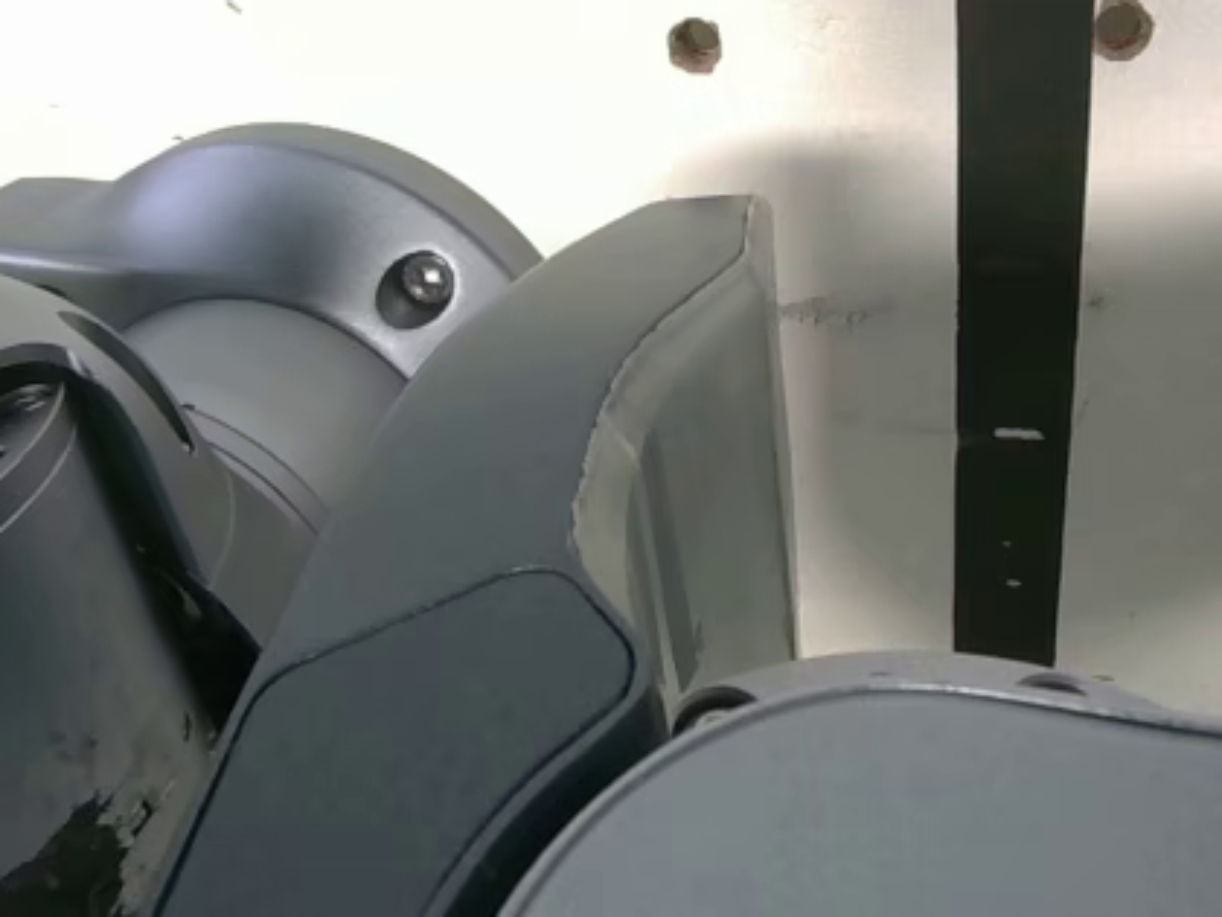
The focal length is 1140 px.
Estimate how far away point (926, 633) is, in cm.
22.8
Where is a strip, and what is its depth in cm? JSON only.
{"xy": [1028, 18], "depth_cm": 16.9}
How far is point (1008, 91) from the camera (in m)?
0.174
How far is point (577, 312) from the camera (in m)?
0.100
